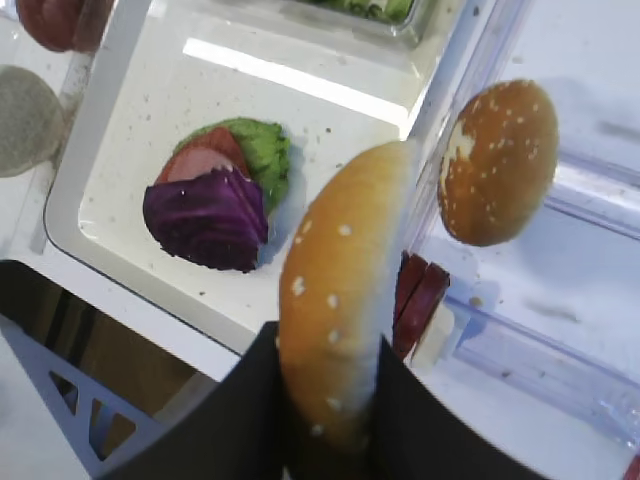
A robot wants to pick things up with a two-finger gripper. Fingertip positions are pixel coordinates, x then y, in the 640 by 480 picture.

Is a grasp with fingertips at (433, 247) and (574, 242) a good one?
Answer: No

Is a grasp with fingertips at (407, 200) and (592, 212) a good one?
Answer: Yes

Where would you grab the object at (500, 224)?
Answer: [[426, 161], [576, 175]]

